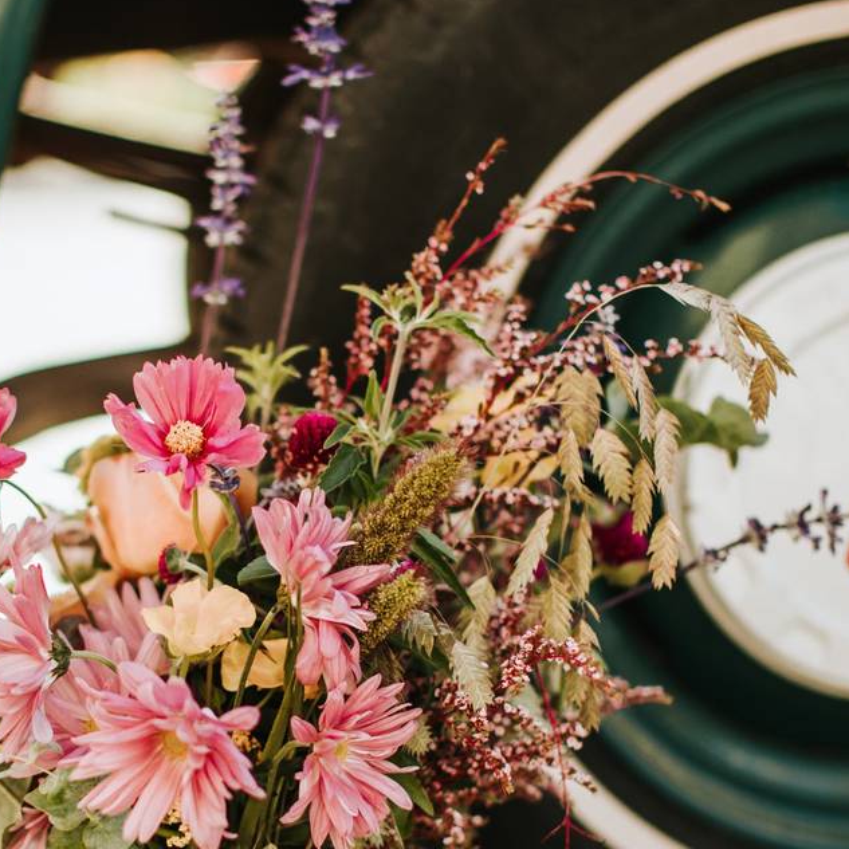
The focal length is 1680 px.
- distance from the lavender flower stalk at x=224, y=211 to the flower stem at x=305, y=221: 3.8cm
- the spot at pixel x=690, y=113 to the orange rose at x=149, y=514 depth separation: 16.4cm
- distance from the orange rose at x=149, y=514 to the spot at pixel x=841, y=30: 41.2cm
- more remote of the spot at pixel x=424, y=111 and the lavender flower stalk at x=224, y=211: the spot at pixel x=424, y=111
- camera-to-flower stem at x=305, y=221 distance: 71.8cm
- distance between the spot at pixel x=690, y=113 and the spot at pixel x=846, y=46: 7.9cm
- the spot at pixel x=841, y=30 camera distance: 79.1cm
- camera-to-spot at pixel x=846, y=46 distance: 79.5cm
